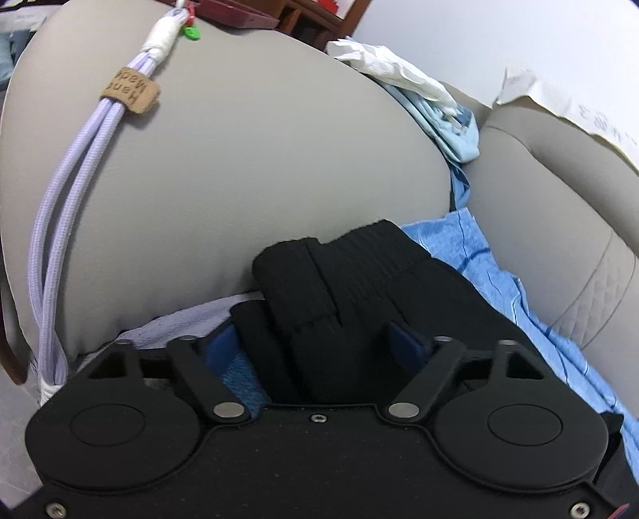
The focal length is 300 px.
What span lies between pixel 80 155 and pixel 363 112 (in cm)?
25.7

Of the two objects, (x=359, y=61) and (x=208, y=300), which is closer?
(x=208, y=300)

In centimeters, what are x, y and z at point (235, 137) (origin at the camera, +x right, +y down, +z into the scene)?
(-4.5, -6.1, 14.8)

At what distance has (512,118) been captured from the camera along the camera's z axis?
452mm

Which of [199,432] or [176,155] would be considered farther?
[176,155]

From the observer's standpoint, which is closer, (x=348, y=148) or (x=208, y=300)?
(x=208, y=300)

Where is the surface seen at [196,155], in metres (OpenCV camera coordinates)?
(-0.058, -0.046, 0.130)

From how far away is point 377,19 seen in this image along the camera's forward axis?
0.847 meters

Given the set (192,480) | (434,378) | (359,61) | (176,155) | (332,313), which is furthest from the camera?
(359,61)

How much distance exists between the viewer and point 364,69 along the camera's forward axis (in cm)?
36.7

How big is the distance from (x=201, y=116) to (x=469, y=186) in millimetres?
459

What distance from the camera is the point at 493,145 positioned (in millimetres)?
468

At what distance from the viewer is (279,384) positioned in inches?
5.07

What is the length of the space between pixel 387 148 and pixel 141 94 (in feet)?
0.805

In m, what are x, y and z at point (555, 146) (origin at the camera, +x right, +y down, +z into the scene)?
(0.441, -0.195, 0.399)

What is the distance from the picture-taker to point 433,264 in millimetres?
207

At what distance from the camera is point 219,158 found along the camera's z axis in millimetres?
140

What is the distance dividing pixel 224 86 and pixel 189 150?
50 millimetres

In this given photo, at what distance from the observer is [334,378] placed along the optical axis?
13.0cm

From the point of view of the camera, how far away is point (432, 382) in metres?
0.071

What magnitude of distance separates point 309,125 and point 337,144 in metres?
0.032

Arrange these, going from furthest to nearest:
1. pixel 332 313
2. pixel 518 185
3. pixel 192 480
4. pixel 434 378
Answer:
pixel 518 185, pixel 332 313, pixel 434 378, pixel 192 480

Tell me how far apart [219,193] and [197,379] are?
0.096 metres
